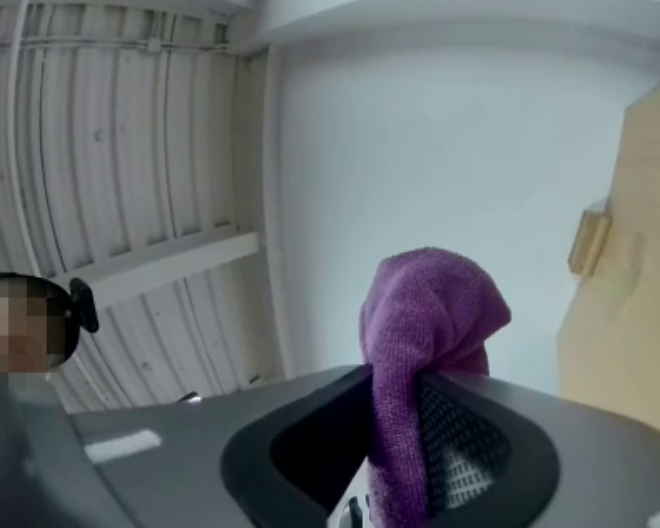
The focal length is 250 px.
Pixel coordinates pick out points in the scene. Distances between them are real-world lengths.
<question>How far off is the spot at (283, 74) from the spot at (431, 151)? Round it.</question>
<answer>Best guess: 106 cm.</answer>
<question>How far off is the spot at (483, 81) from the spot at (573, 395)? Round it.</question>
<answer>Best guess: 111 cm.</answer>
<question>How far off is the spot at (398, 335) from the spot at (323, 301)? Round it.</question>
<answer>Best guess: 163 cm.</answer>
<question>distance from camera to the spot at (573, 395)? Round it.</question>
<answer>The spot at (573, 395) sits about 46 cm away.</answer>
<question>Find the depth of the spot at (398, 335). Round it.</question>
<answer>It's about 10 cm away.</answer>
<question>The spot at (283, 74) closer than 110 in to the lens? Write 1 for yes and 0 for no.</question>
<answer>1</answer>
